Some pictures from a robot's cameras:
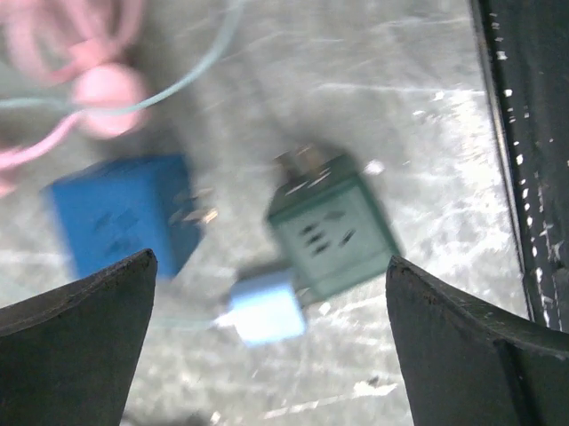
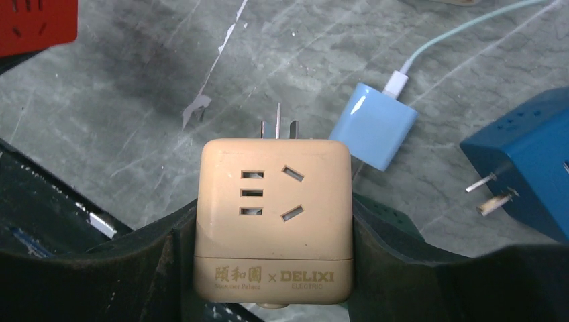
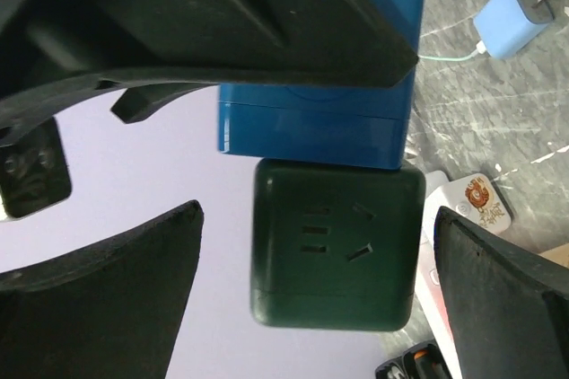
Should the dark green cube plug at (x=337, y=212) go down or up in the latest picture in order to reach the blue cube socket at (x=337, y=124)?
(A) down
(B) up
(B) up

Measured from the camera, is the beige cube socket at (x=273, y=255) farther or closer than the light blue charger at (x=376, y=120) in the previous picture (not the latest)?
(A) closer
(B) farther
(A) closer

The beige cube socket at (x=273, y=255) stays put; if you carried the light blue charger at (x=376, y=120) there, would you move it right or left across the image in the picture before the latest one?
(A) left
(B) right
(A) left

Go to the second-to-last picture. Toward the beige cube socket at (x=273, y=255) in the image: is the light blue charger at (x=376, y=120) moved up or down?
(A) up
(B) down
(B) down

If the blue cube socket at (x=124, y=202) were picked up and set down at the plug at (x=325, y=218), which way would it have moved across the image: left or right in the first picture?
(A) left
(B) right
(B) right

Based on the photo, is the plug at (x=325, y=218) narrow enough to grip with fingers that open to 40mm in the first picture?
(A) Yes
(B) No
(B) No

